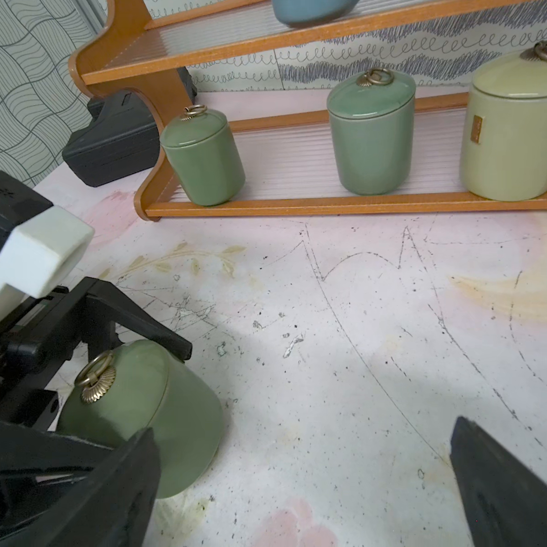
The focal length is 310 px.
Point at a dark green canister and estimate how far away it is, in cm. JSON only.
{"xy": [135, 388], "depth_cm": 17.9}
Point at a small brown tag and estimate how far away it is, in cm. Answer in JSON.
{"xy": [478, 120], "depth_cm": 24.2}
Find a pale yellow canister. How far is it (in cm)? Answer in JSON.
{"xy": [530, 90], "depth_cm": 21.3}
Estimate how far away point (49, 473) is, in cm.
13.7
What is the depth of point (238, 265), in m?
0.335
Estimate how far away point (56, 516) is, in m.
0.065
